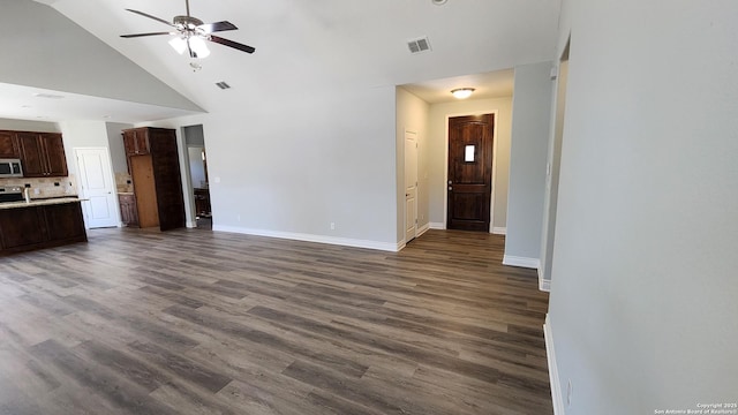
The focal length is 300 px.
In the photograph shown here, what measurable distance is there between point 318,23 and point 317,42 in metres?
0.35

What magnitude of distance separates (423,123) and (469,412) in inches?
210

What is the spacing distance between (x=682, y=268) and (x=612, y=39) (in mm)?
953

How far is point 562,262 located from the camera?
1.95 metres

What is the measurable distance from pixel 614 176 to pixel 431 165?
5822 mm

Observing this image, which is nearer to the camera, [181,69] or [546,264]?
[546,264]

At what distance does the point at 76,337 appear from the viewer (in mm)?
2764

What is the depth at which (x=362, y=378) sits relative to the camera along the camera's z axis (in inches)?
85.0

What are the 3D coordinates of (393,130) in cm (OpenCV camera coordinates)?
(41, -126, 489)

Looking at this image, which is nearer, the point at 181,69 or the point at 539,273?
the point at 539,273

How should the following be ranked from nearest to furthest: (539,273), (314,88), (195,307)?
(195,307)
(539,273)
(314,88)

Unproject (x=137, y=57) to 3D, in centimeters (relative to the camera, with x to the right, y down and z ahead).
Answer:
(-412, -268, 529)

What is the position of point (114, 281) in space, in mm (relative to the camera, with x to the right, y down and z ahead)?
(-3499, 1024, 4090)

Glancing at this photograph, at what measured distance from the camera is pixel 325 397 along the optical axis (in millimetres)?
2004

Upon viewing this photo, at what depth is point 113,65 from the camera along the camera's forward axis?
5168 mm

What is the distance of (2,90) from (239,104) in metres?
3.26

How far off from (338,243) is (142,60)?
4.87 m

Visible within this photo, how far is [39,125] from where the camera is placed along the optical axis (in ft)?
23.5

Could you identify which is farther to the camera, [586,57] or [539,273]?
[539,273]

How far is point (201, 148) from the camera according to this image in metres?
9.72

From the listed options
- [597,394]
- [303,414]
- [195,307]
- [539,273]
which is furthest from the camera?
[539,273]

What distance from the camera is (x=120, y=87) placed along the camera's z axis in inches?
207

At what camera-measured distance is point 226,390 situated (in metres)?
2.08
